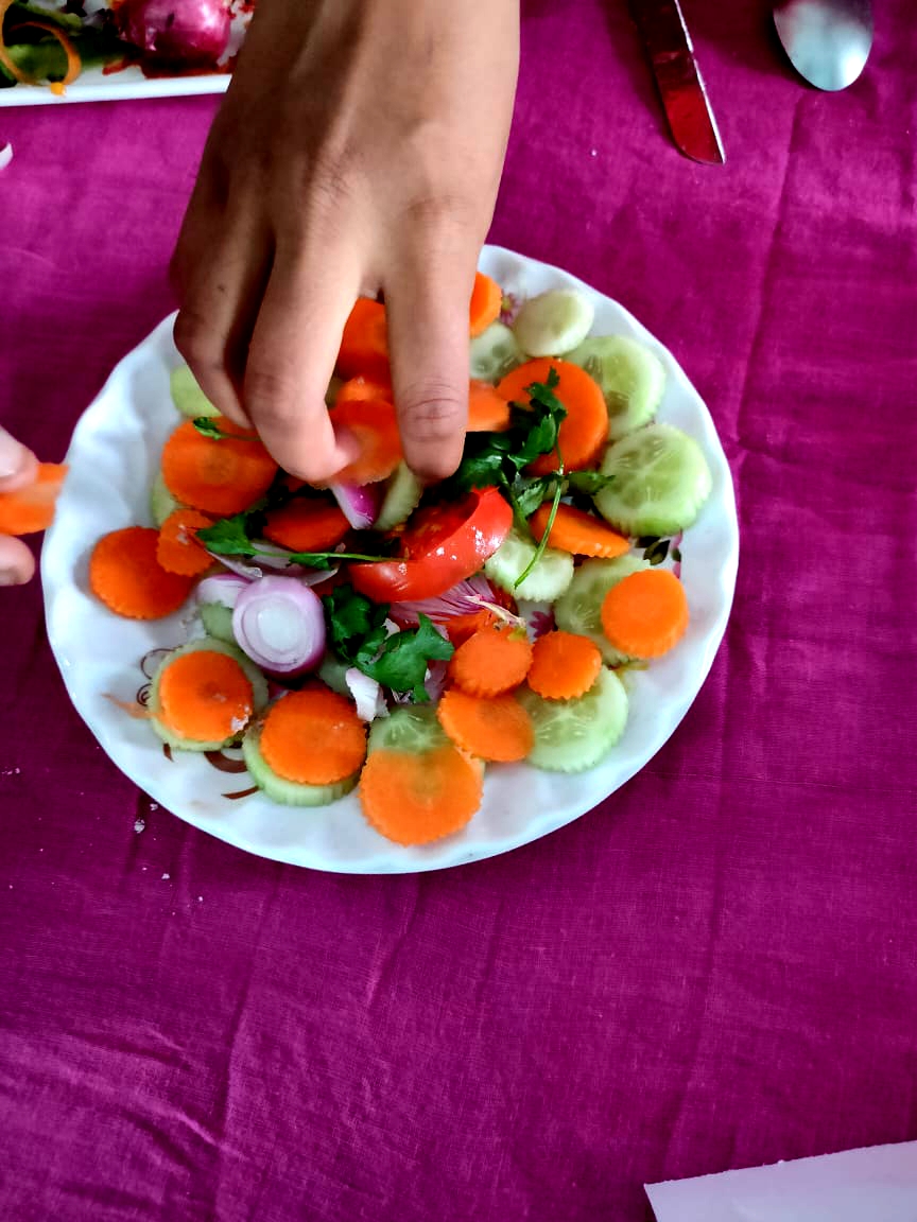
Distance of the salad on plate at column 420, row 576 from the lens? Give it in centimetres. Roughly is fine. 46 cm
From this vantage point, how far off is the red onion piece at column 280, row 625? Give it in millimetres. 481 mm
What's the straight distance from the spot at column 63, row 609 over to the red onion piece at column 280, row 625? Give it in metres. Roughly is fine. 0.08 m
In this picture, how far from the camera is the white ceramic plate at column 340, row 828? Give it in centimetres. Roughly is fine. 47 cm
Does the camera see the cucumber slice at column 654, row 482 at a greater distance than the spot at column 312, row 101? yes
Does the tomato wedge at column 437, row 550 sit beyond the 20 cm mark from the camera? yes
